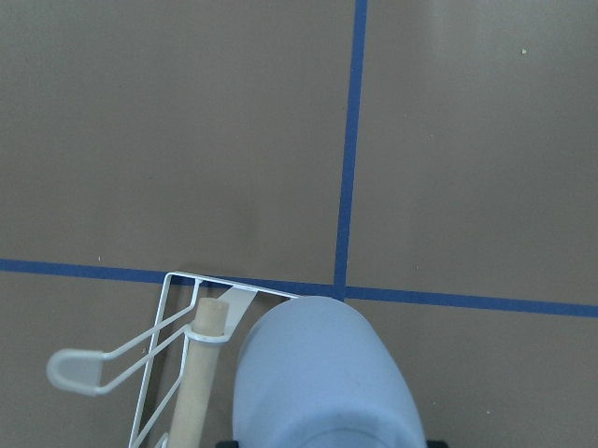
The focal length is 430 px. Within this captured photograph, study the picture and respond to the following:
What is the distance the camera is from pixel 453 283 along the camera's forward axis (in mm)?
362

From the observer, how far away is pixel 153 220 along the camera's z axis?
36.3 cm

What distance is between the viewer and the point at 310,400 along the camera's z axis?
0.129 metres

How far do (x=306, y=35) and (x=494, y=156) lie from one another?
0.616ft

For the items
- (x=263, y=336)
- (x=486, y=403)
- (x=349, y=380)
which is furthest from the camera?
(x=486, y=403)

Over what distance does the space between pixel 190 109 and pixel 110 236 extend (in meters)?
0.126

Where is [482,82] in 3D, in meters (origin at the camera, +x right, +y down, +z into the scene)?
(0.154, -0.121, 0.364)

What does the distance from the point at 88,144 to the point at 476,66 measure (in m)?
0.332

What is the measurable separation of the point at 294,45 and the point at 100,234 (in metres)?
0.228

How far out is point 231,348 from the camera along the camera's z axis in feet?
1.181

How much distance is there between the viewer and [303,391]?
0.437 ft

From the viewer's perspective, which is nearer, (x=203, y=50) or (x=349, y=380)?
(x=349, y=380)

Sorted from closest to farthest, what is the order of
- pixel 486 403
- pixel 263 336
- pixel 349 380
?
pixel 349 380 < pixel 263 336 < pixel 486 403

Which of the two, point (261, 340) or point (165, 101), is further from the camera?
point (165, 101)

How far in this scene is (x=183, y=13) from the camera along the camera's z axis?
36.6 centimetres

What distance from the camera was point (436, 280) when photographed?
36.2 cm

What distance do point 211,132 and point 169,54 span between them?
0.245ft

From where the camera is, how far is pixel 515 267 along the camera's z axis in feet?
1.187

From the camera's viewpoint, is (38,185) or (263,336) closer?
(263,336)

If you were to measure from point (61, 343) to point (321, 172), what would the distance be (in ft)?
0.856

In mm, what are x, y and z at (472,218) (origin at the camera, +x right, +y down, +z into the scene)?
(145, -6, 363)

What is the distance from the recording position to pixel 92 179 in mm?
364

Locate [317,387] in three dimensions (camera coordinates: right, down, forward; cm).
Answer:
(0.6, 5.0, 13.3)
